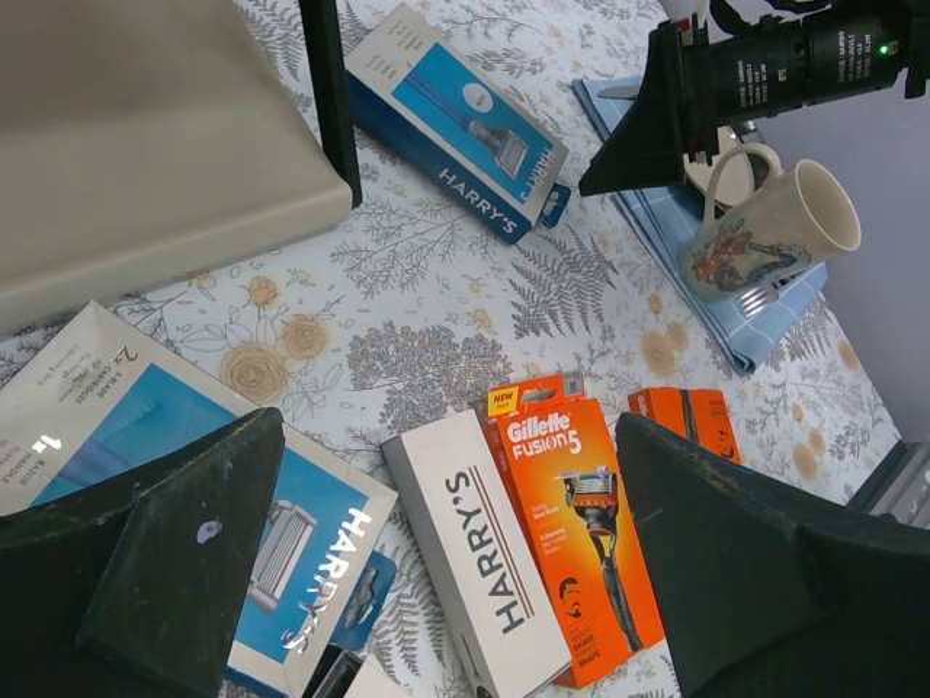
Robot gripper question: is the blue-and-white box near (417, 95) within 20 cm of the fingertips in a straight line?
=> no
Is the gripper positioned right of where the white box near (504, 631) is?
=> no
Vertically in the image, from the blue-and-white box near (417, 95) to the white box near (504, 631): up or down?
=> down
